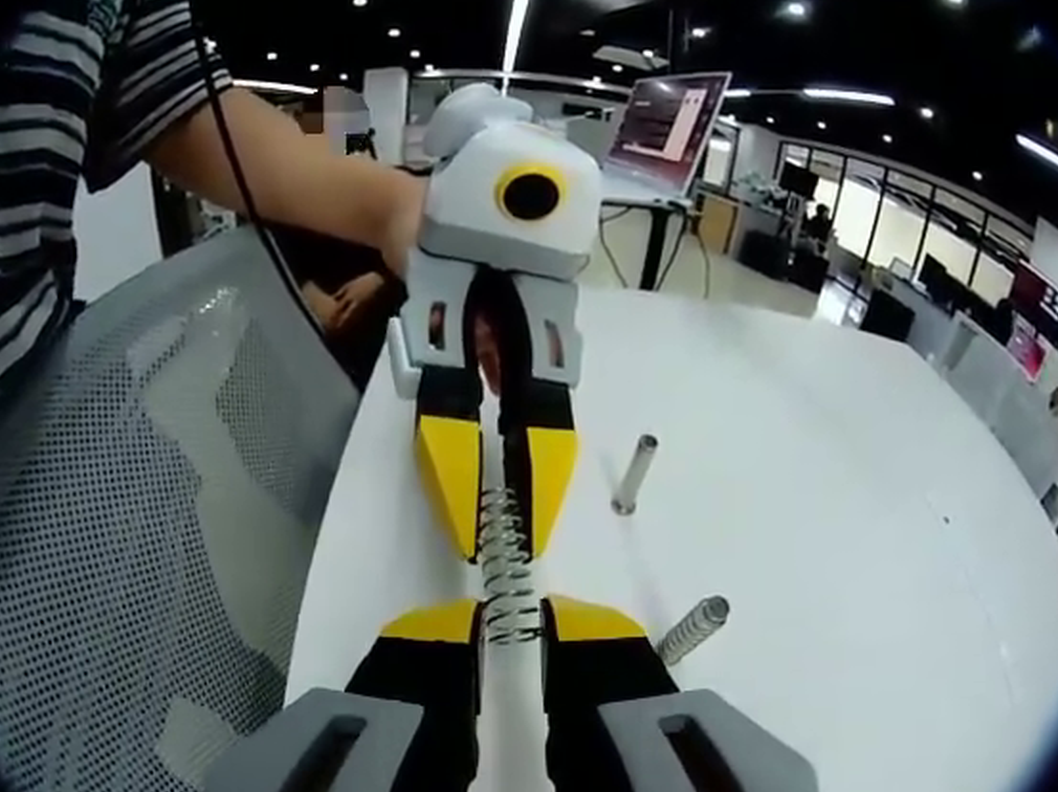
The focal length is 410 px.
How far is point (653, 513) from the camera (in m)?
0.250
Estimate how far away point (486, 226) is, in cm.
15.3
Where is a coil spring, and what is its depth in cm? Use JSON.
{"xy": [509, 607], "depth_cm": 11.9}
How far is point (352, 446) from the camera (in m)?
0.289
